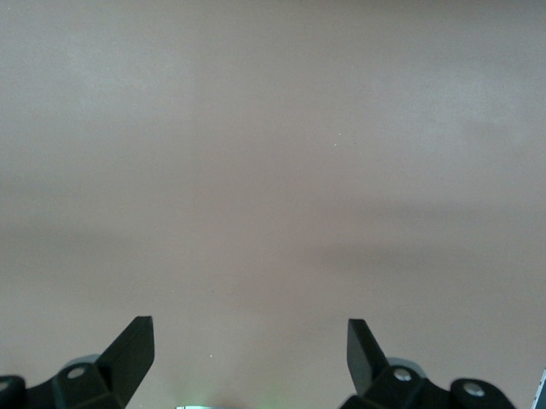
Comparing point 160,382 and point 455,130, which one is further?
point 160,382

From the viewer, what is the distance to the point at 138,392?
66.3 centimetres

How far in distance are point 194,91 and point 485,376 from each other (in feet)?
2.549

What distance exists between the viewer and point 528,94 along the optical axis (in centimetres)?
54.3

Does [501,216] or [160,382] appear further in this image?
[160,382]

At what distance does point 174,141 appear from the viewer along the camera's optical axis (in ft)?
1.811

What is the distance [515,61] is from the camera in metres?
0.532

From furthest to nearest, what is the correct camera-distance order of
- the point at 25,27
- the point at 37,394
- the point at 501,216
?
the point at 501,216, the point at 25,27, the point at 37,394

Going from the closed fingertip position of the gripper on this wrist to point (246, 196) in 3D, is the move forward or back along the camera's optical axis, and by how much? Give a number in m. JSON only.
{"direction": "forward", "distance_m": 0.412}

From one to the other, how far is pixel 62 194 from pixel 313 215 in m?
0.436

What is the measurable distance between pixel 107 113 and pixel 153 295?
33.0 cm

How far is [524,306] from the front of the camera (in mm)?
627

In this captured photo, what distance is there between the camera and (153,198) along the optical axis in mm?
572

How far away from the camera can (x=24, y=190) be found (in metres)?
0.561

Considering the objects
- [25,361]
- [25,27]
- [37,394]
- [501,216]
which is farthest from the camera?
[25,361]

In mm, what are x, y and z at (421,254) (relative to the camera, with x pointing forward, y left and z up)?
(603, -269, -89)

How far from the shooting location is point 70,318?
61.9cm

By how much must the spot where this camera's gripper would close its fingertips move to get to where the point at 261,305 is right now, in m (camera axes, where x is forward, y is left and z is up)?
(0.459, 0.015, -0.128)

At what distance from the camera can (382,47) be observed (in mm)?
524

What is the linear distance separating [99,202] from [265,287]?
33.1 cm

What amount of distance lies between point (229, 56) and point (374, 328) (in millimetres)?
553

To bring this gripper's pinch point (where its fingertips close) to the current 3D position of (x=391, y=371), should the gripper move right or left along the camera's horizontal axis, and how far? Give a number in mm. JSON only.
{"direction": "right", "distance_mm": 49}

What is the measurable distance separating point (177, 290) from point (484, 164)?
594 millimetres

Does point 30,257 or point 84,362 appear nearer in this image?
point 84,362

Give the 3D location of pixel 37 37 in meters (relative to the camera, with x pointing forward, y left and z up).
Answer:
(0.506, 0.368, 0.261)

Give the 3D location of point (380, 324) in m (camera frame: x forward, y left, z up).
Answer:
(0.632, -0.203, -0.228)

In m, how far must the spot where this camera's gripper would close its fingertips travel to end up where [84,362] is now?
0.074
